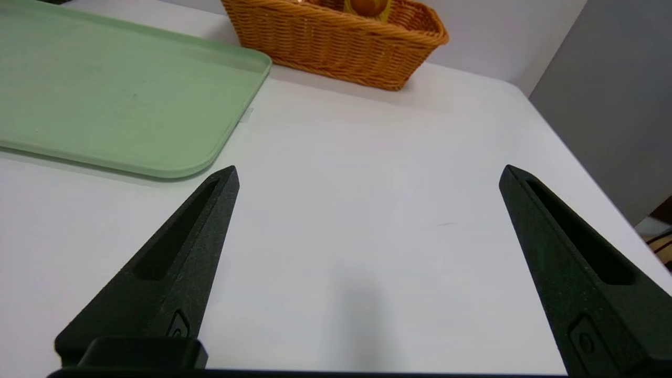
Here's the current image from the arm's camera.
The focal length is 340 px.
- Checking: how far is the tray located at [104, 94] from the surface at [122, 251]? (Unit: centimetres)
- 19.4 centimetres
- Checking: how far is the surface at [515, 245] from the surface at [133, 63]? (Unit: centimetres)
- 42.7 centimetres
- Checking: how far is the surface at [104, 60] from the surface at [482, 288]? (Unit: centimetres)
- 43.0 centimetres
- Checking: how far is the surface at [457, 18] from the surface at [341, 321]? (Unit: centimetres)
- 53.9 centimetres
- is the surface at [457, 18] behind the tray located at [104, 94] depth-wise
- Yes
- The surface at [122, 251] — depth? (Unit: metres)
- 0.202 metres
